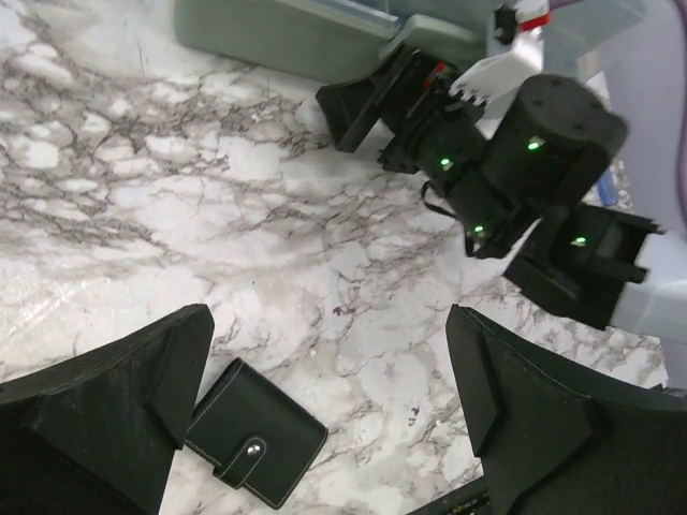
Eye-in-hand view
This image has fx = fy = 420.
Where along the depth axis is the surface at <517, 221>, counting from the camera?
Approximately 303mm.
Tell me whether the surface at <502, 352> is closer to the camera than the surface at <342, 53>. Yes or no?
Yes.
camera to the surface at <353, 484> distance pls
Approximately 388mm.
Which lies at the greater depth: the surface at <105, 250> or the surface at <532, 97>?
The surface at <105, 250>.
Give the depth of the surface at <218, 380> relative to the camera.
Approximately 335mm.
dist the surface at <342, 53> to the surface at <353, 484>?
Approximately 392mm.
